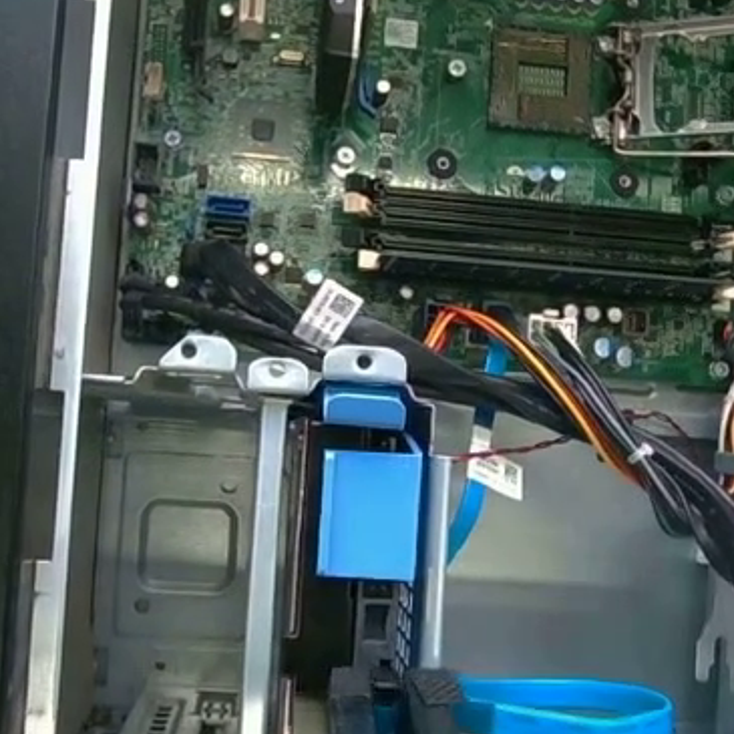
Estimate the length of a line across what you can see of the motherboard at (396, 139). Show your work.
True span ≈ 22.8 cm
Edges: (135, 135), (716, 146)
Apparent span = √((716 - 135)² + (146 - 135)²) = 581 px
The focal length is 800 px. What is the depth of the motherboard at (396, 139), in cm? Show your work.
Distance from the camera = focal length × true span / apparent span = 800 × 22.8 / 581 = 31.4 cm
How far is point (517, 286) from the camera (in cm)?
30.4
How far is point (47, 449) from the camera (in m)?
0.148
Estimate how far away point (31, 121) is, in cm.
14.6
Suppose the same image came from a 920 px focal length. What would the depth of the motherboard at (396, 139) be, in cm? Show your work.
Distance from the camera = focal length × true span / apparent span = 920 × 22.8 / 581 = 36.1 cm
